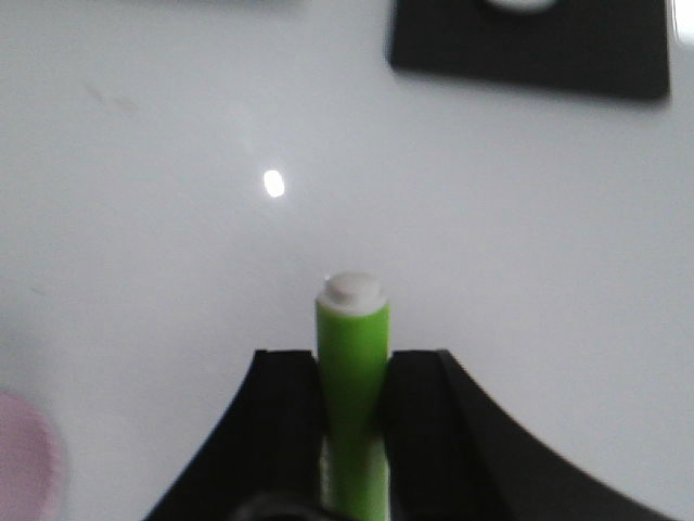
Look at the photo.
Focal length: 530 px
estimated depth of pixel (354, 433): 11.0 cm
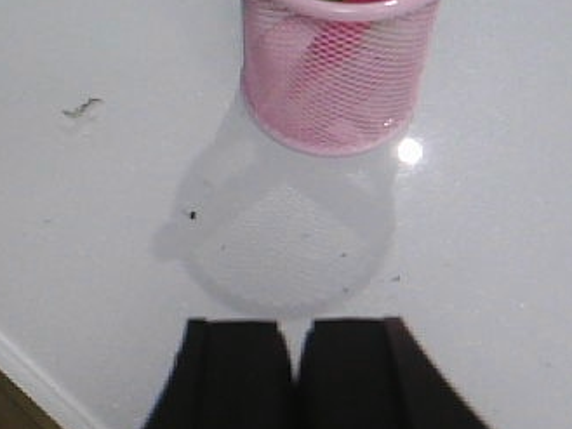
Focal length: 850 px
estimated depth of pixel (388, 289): 34.8 cm
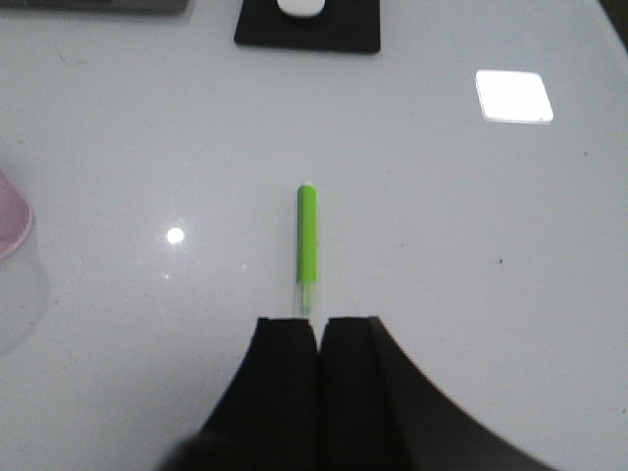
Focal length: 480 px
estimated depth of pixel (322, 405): 9.0 cm
